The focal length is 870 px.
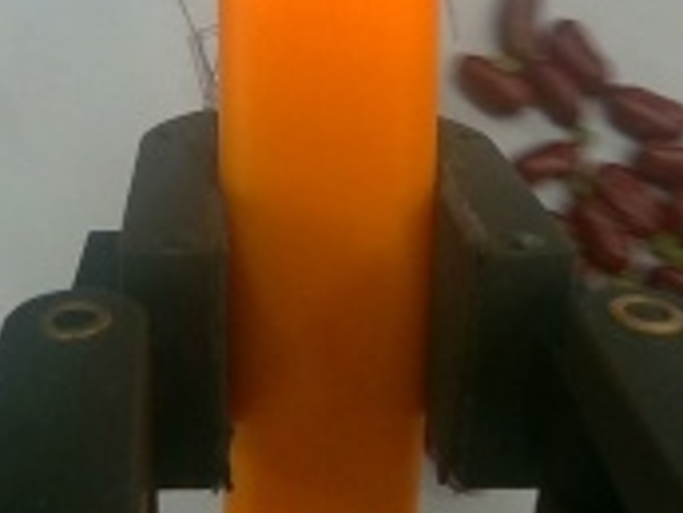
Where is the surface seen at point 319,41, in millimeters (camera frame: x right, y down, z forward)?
(-2, -18, 72)

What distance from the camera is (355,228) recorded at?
76 mm

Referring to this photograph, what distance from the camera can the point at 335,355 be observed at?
79 mm

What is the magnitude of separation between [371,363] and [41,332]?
3.0 cm

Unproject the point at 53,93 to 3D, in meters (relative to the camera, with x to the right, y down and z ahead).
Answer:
(-0.065, -0.037, 0.186)

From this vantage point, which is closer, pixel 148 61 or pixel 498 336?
pixel 498 336

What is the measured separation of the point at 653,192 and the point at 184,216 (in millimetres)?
117

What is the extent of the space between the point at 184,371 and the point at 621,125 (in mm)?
121

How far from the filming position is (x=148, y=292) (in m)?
0.070

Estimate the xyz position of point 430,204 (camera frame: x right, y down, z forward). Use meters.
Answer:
(0.008, -0.005, 0.081)

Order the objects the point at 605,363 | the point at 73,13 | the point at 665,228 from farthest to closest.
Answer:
1. the point at 73,13
2. the point at 665,228
3. the point at 605,363

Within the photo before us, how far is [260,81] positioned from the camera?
0.073m

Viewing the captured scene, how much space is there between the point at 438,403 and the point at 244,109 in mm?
32

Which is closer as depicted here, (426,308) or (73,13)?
(426,308)

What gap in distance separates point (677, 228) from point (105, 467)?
0.449 feet

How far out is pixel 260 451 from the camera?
0.270 feet

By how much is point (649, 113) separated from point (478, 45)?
0.034m

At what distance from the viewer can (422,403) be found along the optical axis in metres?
0.085

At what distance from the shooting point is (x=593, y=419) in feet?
0.221

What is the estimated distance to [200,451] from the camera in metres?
0.074

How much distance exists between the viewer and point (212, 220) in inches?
2.87

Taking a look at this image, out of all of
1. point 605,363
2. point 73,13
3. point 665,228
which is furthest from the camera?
point 73,13
